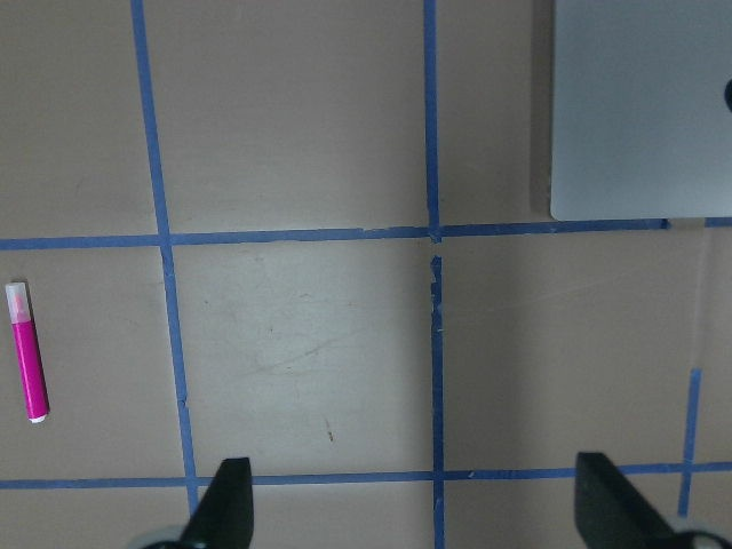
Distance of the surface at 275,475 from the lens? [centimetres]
52.7 centimetres
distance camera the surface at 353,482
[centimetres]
52.6 centimetres
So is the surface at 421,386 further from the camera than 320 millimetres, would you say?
Yes
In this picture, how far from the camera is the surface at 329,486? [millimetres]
527 millimetres
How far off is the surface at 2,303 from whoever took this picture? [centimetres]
49.0 centimetres
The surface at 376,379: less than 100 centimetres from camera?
Yes
